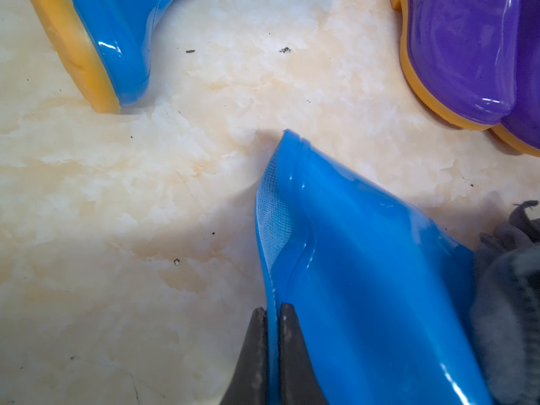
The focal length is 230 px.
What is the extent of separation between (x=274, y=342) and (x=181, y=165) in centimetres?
12.7

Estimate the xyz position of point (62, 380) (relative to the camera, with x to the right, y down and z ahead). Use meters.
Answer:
(-0.107, 0.085, 0.118)

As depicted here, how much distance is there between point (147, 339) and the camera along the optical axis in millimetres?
130

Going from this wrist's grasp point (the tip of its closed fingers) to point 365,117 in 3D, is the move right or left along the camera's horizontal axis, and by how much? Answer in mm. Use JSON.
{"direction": "right", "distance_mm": 92}

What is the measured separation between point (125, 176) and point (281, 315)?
0.135 metres

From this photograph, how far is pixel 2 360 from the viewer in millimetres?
115

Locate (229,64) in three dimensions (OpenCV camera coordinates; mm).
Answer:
(-37, -116, 200)

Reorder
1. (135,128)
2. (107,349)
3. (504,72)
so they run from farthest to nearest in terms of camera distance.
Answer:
1. (504,72)
2. (135,128)
3. (107,349)

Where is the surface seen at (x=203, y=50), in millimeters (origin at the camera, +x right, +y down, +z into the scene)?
(-60, -128, 198)

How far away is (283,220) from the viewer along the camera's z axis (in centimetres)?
12.7

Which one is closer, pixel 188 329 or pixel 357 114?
pixel 188 329

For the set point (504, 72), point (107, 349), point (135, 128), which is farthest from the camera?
point (504, 72)

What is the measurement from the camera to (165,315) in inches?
5.33

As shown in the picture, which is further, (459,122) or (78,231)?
(459,122)

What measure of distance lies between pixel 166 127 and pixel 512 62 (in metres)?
0.305

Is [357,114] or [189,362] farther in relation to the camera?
[357,114]

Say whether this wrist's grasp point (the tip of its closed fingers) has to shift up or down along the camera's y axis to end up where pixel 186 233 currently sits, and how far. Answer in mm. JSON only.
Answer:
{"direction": "up", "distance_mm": 28}

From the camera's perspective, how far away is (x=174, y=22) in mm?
201

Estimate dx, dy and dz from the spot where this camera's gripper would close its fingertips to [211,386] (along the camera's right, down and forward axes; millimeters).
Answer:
(-33, 50, 34)

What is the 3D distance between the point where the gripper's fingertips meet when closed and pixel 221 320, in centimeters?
5.7

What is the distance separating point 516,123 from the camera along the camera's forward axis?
0.723 ft

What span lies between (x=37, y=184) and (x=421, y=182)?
0.290m

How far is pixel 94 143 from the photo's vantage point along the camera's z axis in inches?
6.11

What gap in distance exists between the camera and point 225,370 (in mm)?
134

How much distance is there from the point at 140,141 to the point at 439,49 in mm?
280

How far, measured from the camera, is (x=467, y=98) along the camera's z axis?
8.05 inches
